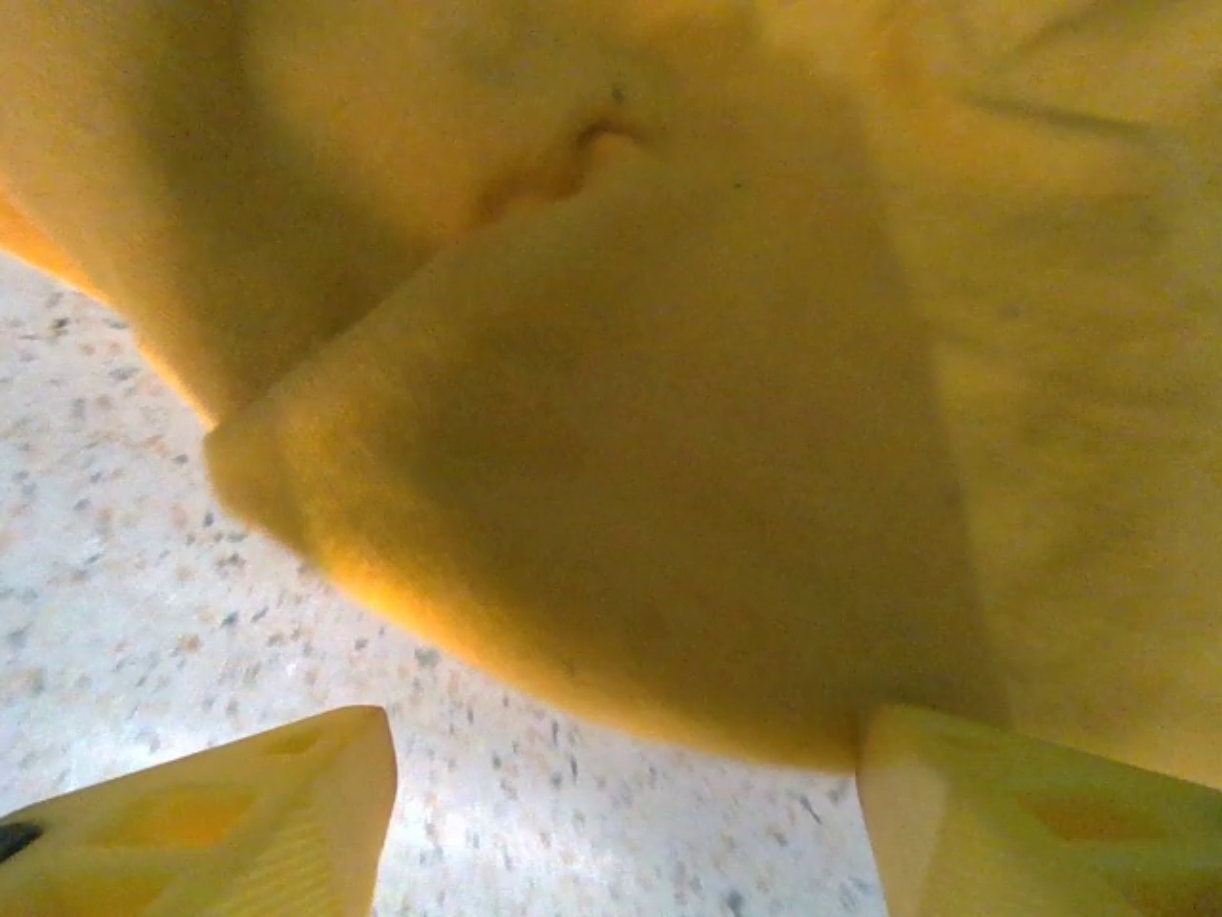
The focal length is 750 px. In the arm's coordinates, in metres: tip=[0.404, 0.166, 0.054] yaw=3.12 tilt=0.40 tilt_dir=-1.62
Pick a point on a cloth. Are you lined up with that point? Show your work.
Cloth: at (732, 363)
Going straight down, the gripper lands at: (623, 702)
Error right in the picture ≈ 0.017 m
Error up in the picture ≈ 0.048 m
Picture right, in the arm's axes = (cos(yaw), sin(yaw)) = (cos(3.12), sin(3.12)) = (-1.000, 0.022)
Picture up, in the arm's axes = (-sin(yaw), cos(yaw)) = (-0.022, -1.000)
Move = error right × picture right + error up × picture up = 0.017 × (-1.000, 0.022) + 0.048 × (-0.022, -1.000) = (-0.018, -0.048) m
Target = tip + move = (0.404, 0.166) + (-0.018, -0.048) = (0.386, 0.118) m
Length of the move = √((-0.018)² + (-0.048)²) = 0.051 m
Lined up (within 0.02 m)? 0.051 ≥ 0.02, so no
